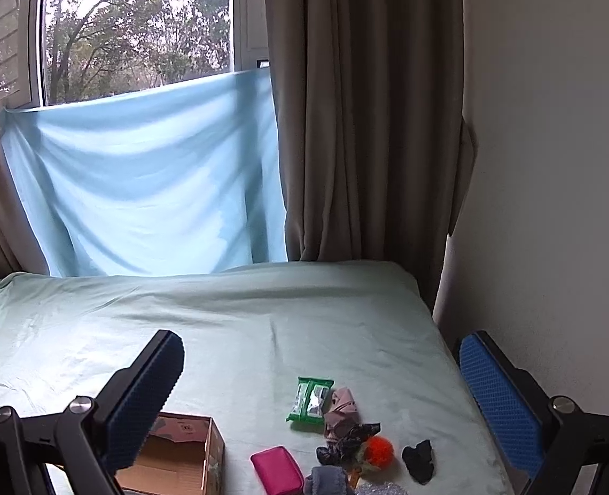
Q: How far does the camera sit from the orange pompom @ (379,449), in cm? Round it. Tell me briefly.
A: Maybe 47 centimetres.
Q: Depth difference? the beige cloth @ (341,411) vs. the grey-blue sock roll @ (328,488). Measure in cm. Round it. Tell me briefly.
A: Around 15 centimetres, I think.
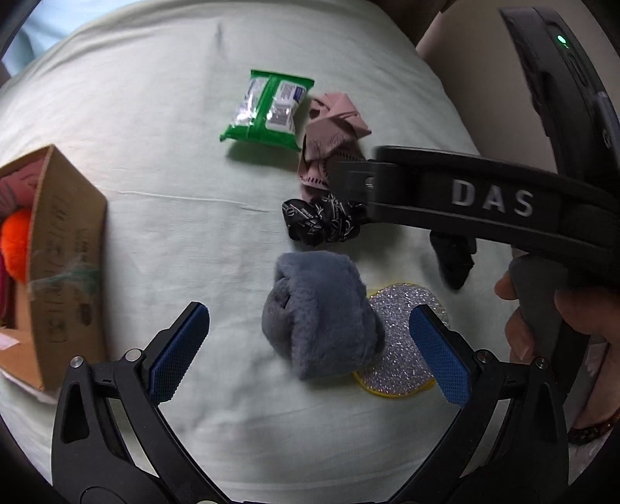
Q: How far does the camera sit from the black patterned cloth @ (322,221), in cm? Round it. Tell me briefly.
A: Maybe 18 centimetres.
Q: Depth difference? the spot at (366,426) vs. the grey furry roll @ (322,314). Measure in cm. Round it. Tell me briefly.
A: Around 5 centimetres, I think.
